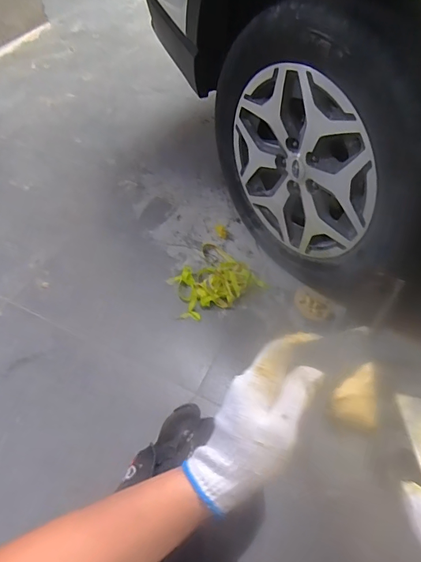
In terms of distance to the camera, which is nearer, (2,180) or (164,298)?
(164,298)

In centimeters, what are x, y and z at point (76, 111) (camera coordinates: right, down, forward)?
(-53.7, -68.0, 162.9)

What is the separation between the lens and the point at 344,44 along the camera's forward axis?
697 millimetres

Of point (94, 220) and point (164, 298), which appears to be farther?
point (94, 220)

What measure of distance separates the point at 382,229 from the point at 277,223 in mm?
358

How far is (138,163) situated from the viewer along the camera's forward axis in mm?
1492

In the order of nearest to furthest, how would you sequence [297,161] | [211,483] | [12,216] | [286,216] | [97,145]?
[211,483] → [297,161] → [286,216] → [12,216] → [97,145]

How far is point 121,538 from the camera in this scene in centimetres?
32.7

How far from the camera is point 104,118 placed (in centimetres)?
162.2

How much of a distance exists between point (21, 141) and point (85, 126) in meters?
0.25

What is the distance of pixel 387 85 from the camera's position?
0.68 m

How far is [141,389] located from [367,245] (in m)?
0.61

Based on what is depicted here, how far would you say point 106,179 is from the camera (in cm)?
140.7

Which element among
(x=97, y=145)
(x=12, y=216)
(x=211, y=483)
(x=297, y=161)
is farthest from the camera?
(x=97, y=145)

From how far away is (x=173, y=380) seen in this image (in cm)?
99.9

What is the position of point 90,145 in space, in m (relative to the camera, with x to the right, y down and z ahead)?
(-0.452, -0.511, 1.530)

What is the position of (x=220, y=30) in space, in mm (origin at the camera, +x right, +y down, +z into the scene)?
(23, -598, 973)

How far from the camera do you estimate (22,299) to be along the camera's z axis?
1.12m

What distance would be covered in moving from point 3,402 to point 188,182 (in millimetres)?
889

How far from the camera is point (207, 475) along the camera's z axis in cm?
34.2

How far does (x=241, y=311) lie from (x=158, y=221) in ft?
1.39

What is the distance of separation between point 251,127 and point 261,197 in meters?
0.19
